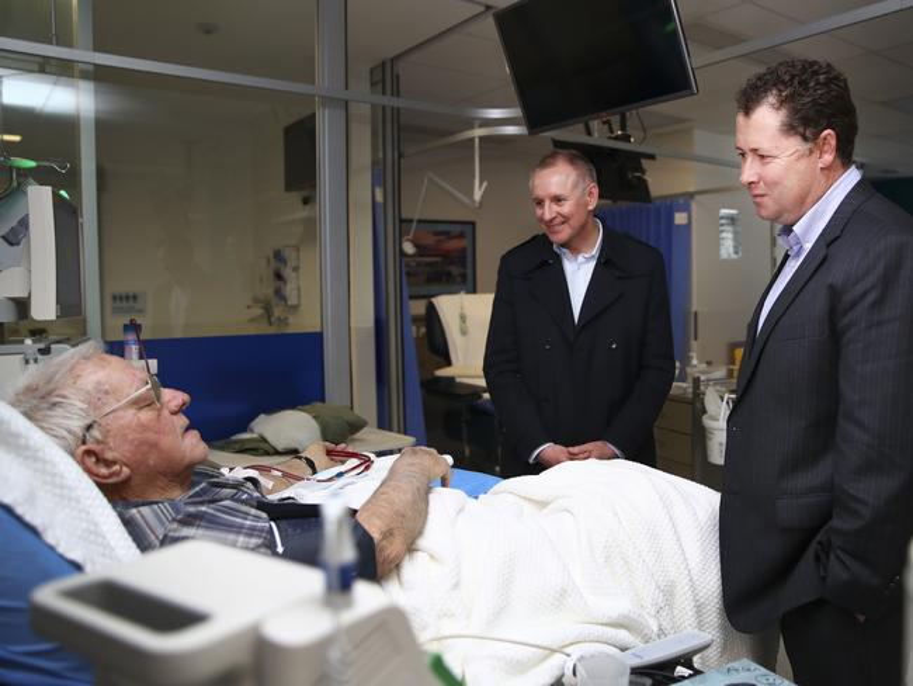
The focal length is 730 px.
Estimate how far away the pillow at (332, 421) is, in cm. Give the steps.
Edges: (297, 408), (367, 424)
True size ≈ 27.3 cm
Size in pixels = √((367 - 297)² + (424 - 408)²) = 72 px
Distance = focal length · true size / size in pixels = 730 · 27.3 / 72 = 276.8 cm
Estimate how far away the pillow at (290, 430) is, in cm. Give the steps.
Edges: (249, 430), (320, 428)
True size ≈ 25.5 cm
Size in pixels = √((320 - 249)² + (430 - 428)²) = 71 px
Distance = focal length · true size / size in pixels = 730 · 25.5 / 71 = 262.2 cm
